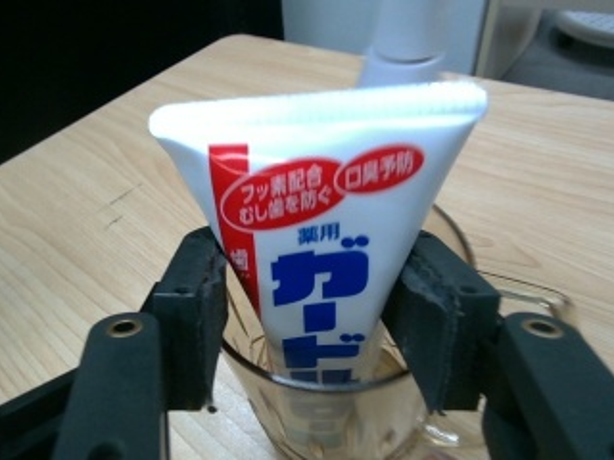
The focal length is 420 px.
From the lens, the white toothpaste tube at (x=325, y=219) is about 7.3 centimetres away.
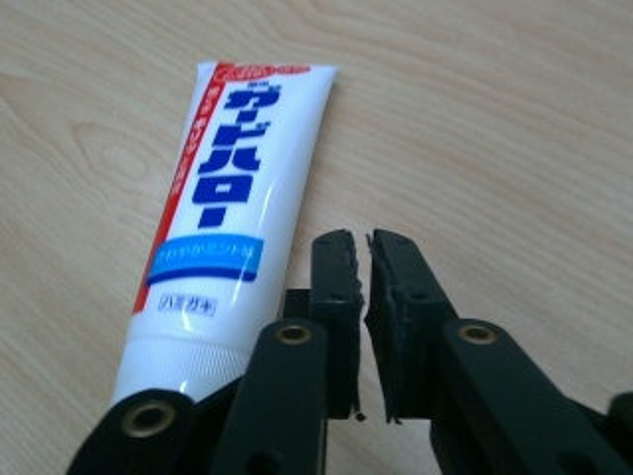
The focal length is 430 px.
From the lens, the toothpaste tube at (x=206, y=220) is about 13.3 centimetres away.
